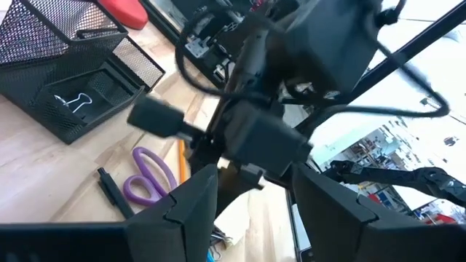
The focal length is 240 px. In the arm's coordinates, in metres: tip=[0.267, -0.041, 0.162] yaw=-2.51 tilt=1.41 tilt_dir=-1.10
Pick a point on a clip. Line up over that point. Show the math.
Clip: at (68, 103)
Where the gripper would land: below the image
Error right in the image: about -0.112 m
Error up in the image: about 0.161 m
Image right, in the arm's axes = (cos(yaw), sin(yaw)) = (cos(-2.51), sin(-2.51)) = (-0.807, -0.590)
Image up, in the arm's axes = (-sin(yaw), cos(yaw)) = (0.590, -0.807)
Move = error right * image right + error up * image up = -0.112 * (-0.807, -0.590) + 0.161 * (0.590, -0.807) = (0.185, -0.064) m
New position = tip + move = (0.267, -0.041) + (0.185, -0.064) = (0.452, -0.105) m
Distance to move = sqrt(0.185^2 + (-0.064)^2) = 0.196 m
Lined up already (within 0.02 m)? 0.196 >= 0.02, so no
